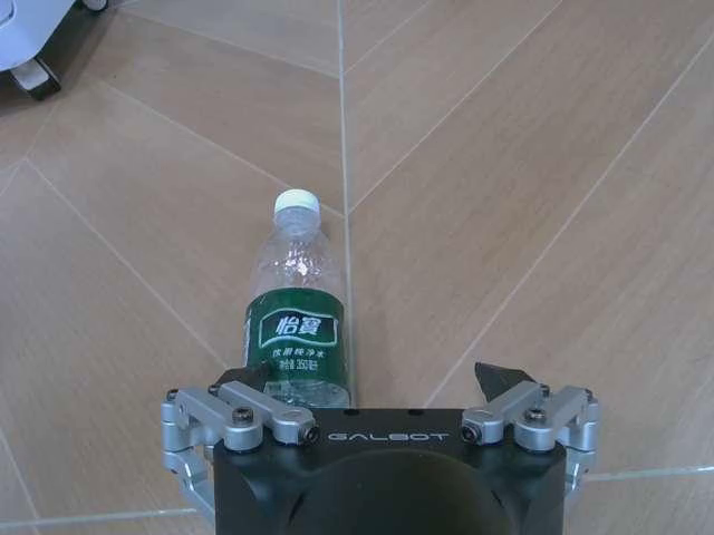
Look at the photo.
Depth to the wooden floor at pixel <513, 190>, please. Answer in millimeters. About 323 mm.
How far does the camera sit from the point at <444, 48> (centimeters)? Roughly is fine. Depth: 44 cm.
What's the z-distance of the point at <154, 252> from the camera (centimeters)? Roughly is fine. I'd say 38 cm.
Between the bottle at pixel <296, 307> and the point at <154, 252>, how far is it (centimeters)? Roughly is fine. 21 cm or so.
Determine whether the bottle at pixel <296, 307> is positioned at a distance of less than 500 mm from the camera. yes
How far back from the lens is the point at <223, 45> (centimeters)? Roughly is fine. Maybe 57 cm.
